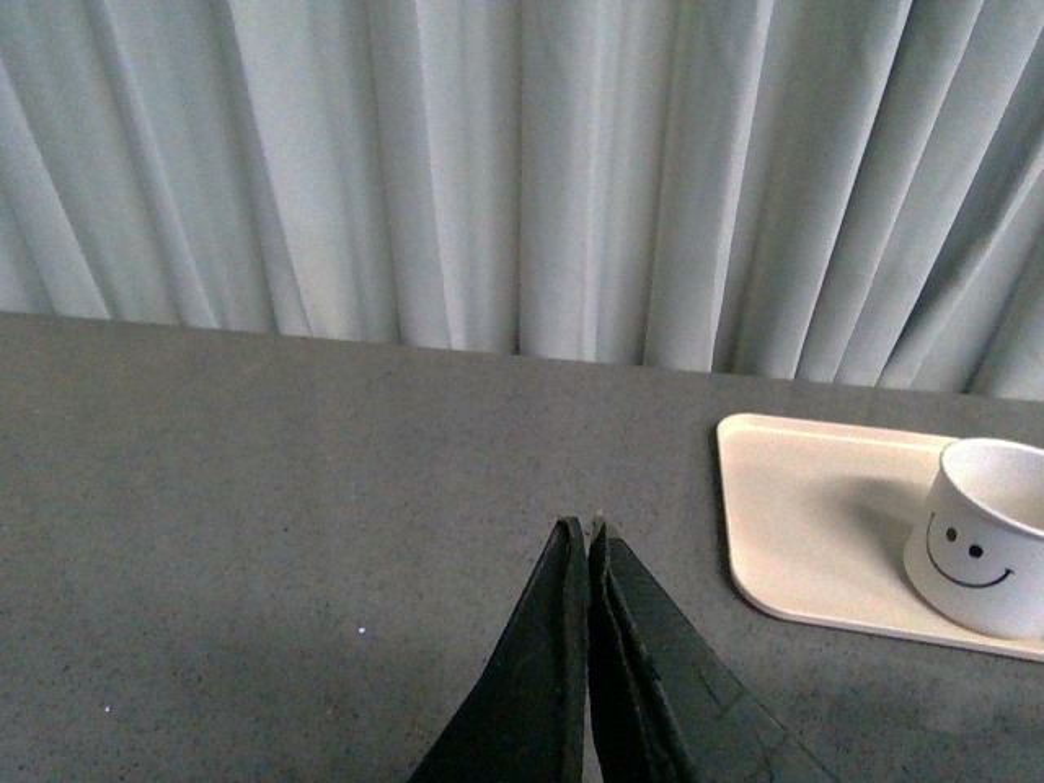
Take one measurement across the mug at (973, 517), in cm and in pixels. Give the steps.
Real size ≈ 11.1 cm
Opposite edges: (973, 439), (973, 628)
Size in pixels = 628 - 439 = 189 px
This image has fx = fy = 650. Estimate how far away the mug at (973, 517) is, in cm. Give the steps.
Distance from the camera = focal length · real size / size in pixels = 650 · 11.1 / 189 = 38.2 cm
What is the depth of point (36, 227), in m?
0.68
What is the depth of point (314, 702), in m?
0.34
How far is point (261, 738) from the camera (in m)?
0.32
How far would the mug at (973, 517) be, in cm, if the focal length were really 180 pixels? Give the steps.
Distance from the camera = focal length · real size / size in pixels = 180 · 11.1 / 189 = 10.6 cm
